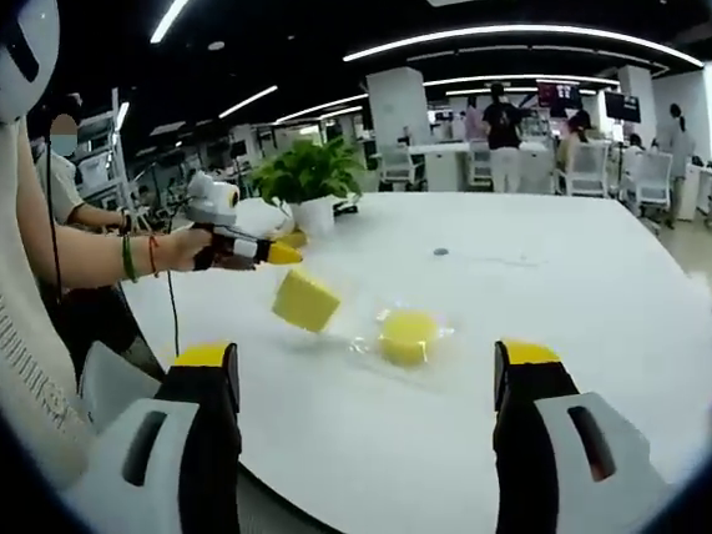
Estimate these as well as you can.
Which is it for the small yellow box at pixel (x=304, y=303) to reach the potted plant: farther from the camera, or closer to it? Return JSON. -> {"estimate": "farther"}
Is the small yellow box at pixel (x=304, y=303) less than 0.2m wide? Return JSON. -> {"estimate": true}
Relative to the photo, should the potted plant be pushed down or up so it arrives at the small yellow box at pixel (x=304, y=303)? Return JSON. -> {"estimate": "down"}
